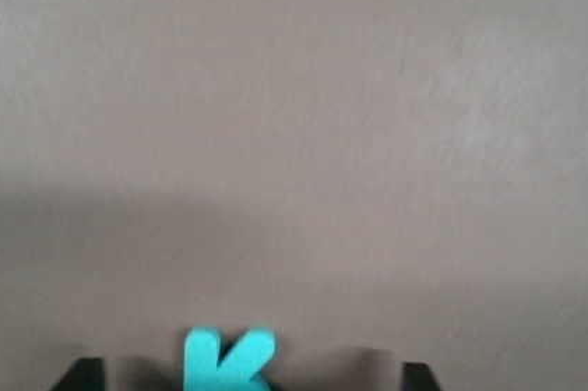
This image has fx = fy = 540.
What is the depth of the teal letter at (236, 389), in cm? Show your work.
Physical size ≈ 2.5 cm
Edge pixels: (181, 388), (269, 390)
Apparent size = √((269 − 181)² + (390 − 388)²) = 88 px
Distance from the camera = focal length × physical size ÷ apparent size = 540 × 2.5 ÷ 88 = 15.3 cm
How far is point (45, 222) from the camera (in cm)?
15.8
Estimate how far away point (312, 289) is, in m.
0.161
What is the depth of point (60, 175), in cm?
15.8
